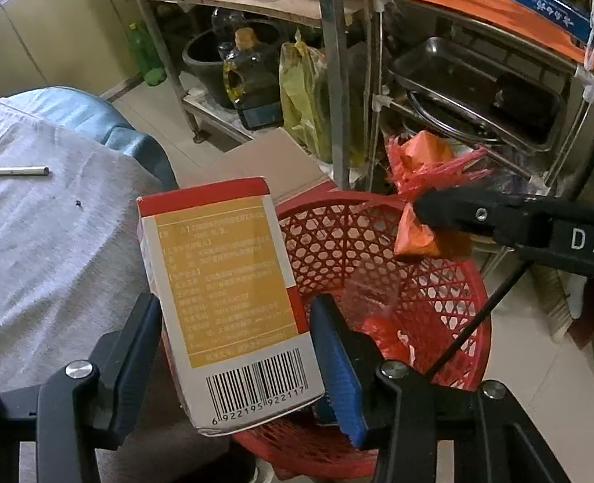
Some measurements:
Query: Check whether the camera can see a steel shelf rack. Return a boolean.
Result: true
Query: What's the range from the camera to the point at (207, 42)? No need to be exact.
Result: about 92 centimeters
Query: Which one's further back, the point at (340, 365) or the point at (137, 56)?
Result: the point at (137, 56)
